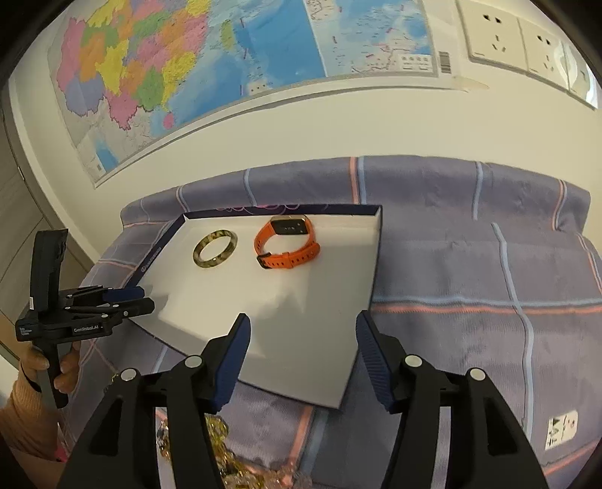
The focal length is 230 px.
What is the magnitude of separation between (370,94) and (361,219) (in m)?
0.16

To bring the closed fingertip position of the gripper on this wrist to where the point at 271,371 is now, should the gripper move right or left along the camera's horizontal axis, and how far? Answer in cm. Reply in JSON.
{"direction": "left", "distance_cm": 2.5}

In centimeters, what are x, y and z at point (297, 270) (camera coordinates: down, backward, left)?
(1.0, -22.7, 0.5)

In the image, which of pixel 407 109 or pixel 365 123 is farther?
pixel 365 123

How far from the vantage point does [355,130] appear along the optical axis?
25.5 cm

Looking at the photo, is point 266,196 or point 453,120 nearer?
point 453,120

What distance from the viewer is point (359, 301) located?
0.19 metres

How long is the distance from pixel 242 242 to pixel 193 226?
0.362 ft

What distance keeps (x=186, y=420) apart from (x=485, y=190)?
1.147 feet

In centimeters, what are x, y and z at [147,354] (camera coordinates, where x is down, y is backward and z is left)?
(10.5, -20.1, 17.4)

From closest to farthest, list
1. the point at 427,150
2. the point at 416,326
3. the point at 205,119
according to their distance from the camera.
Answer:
the point at 416,326, the point at 427,150, the point at 205,119

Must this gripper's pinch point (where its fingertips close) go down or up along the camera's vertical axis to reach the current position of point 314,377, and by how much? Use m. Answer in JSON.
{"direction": "down", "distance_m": 0.048}

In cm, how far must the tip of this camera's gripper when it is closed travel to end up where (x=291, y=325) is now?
6.2

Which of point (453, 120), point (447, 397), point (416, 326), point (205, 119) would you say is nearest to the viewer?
point (447, 397)

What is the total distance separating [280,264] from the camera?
22.7 cm

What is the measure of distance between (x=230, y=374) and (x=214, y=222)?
0.868 feet

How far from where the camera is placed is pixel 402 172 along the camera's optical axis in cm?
25.4

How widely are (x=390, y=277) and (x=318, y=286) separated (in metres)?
0.07

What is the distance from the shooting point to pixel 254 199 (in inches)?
13.94

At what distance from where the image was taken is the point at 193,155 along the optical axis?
1.145 feet

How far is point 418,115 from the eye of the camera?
0.693 feet

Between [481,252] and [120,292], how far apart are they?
407mm

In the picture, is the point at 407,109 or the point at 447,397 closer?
the point at 447,397

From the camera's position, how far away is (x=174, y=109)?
28.1cm

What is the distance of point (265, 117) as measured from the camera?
273 mm

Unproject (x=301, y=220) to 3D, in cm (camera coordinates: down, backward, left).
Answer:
(-4.3, -24.8, 0.1)

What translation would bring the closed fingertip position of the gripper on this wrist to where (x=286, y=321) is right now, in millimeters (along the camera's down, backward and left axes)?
(16, -62, 15)
